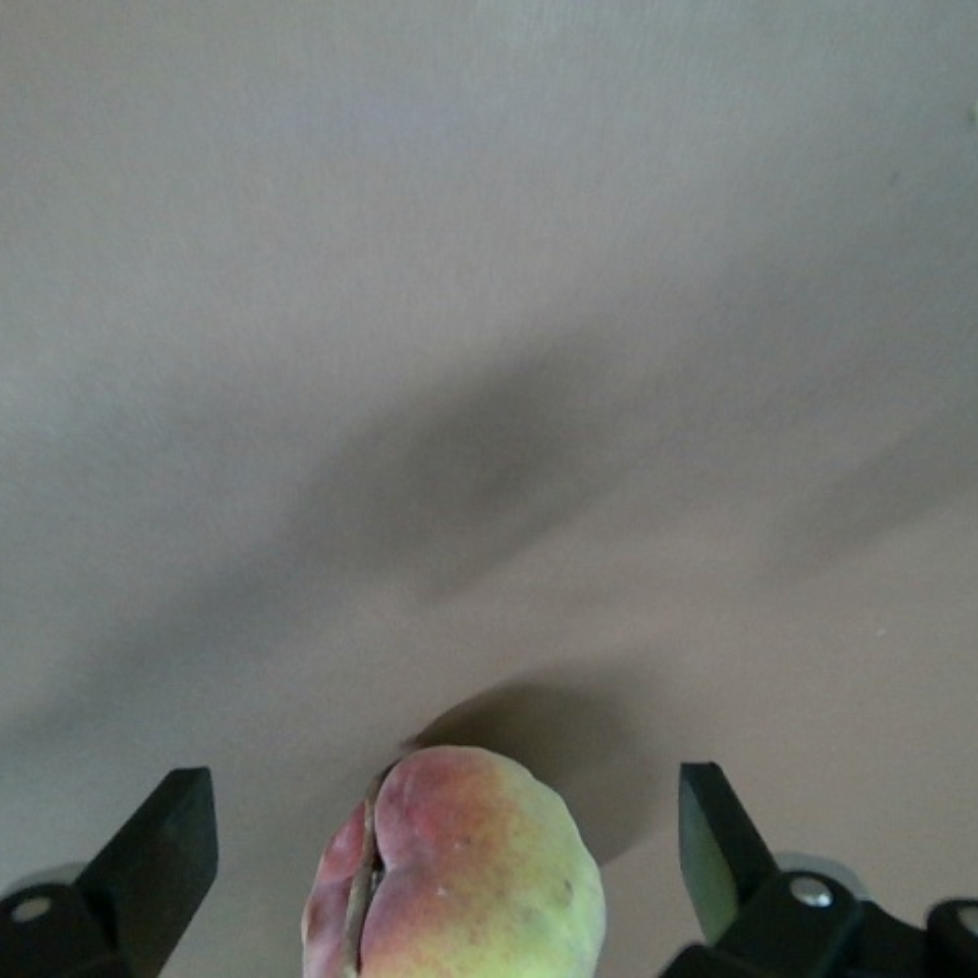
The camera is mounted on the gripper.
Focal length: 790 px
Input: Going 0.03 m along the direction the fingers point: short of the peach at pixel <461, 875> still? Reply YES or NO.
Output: NO
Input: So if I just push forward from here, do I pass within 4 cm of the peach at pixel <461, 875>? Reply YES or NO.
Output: YES
